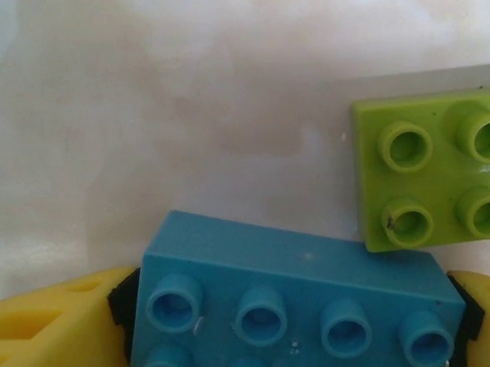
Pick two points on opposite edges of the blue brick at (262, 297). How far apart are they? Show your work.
Actual size ≈ 6.2 cm
Endpoints: (138, 297), (460, 297)
Size in pixels = 460 - 138 = 322 px
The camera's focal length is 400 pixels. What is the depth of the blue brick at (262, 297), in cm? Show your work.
Distance = focal length · actual size / size in pixels = 400 · 6.2 / 322 = 7.7 cm
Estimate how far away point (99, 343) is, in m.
0.071
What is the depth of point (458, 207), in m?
0.079
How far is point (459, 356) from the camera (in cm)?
8.4
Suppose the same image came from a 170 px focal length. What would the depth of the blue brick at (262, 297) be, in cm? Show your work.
Distance = focal length · actual size / size in pixels = 170 · 6.2 / 322 = 3.3 cm
